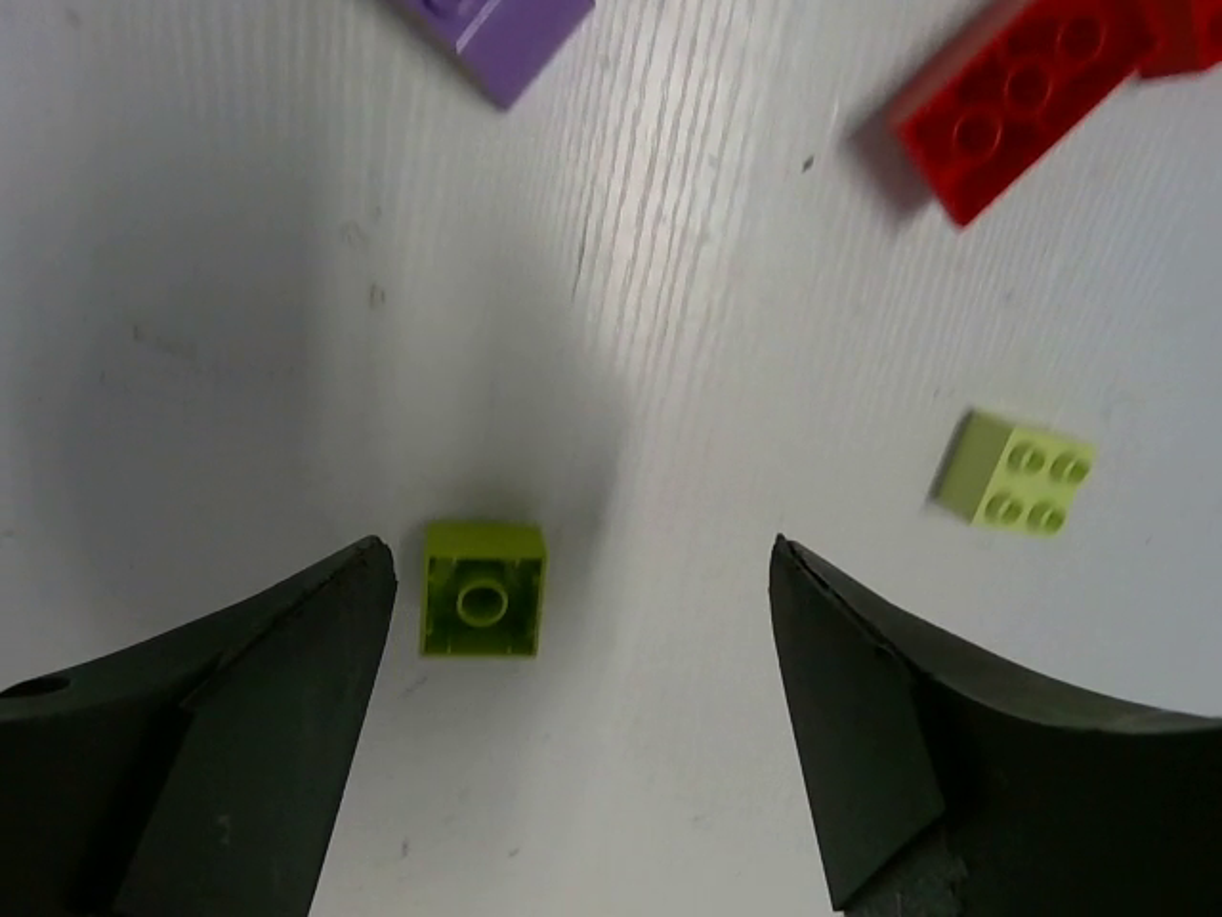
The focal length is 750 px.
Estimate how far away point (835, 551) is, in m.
0.241
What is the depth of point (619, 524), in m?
0.223
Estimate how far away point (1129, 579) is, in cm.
27.0
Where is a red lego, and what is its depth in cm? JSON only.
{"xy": [1033, 65], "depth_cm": 17.5}
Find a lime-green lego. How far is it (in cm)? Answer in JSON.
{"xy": [485, 568], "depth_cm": 20.3}
